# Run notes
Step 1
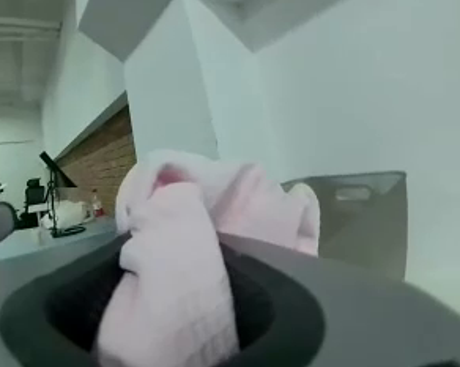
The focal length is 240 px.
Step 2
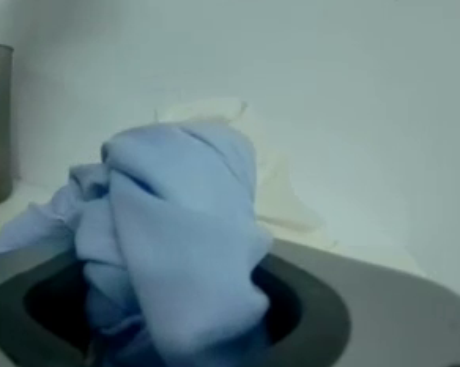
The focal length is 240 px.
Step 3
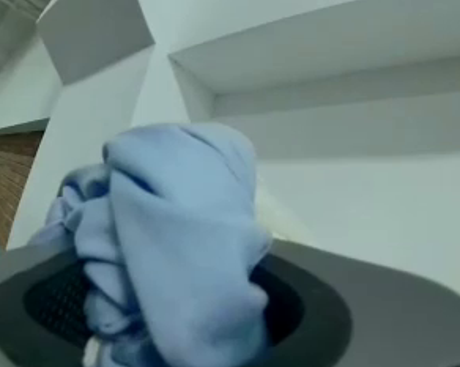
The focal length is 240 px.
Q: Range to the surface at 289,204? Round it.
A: Estimated at 39 cm.
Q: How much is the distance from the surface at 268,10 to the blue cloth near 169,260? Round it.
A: Looks like 34 cm.
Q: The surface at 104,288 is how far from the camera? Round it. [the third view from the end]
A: The camera is 8 cm from the surface at 104,288.
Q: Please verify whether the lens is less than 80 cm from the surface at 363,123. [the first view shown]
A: Yes
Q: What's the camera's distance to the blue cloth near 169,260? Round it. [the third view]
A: Around 8 cm.
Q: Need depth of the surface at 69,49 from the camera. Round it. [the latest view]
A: Close to 42 cm.
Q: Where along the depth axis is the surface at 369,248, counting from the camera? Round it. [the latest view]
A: Estimated at 32 cm.
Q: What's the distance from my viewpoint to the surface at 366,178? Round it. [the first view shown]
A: 44 cm from the camera.
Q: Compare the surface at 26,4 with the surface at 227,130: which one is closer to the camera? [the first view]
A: Closer: the surface at 227,130
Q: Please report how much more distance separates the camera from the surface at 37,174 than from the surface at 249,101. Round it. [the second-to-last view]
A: Roughly 8 cm.
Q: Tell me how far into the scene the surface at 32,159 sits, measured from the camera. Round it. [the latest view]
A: Maybe 93 cm.
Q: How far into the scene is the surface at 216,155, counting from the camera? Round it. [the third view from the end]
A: It's roughly 47 cm from the lens.
